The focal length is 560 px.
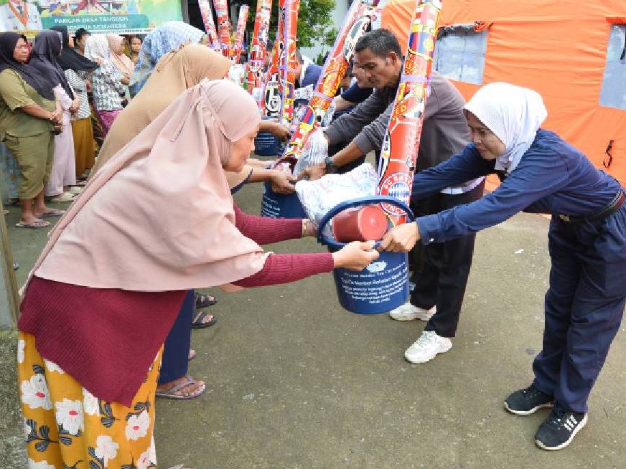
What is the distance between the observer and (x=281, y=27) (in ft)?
16.3

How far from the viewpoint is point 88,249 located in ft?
5.12

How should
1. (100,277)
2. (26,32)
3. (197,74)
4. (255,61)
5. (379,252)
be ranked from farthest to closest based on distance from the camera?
(26,32) → (255,61) → (197,74) → (379,252) → (100,277)

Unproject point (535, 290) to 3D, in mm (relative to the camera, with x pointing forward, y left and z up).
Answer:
(3978, -1584, -396)

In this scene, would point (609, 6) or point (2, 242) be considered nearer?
point (2, 242)

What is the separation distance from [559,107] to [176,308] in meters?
4.94

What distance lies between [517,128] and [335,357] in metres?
1.64

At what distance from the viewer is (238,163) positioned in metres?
1.76

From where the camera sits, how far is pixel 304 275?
1885 millimetres

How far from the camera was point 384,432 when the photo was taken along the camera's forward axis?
254 cm

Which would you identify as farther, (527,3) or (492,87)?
(527,3)

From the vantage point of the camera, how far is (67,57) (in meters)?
6.42

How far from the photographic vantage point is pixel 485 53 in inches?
258

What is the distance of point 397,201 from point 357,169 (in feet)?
1.33

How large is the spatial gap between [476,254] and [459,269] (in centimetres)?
170

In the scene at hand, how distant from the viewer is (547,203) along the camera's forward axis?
7.06ft

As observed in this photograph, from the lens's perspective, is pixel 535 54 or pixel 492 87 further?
pixel 535 54

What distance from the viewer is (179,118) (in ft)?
5.32

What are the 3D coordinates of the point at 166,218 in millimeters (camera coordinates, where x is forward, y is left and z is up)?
(1514, 392, 44)

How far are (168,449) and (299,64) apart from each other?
414 centimetres

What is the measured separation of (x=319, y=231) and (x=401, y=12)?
22.6ft

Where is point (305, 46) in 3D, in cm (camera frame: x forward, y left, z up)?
(1519, 20, 511)

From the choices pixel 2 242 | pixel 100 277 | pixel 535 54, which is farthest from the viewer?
pixel 535 54
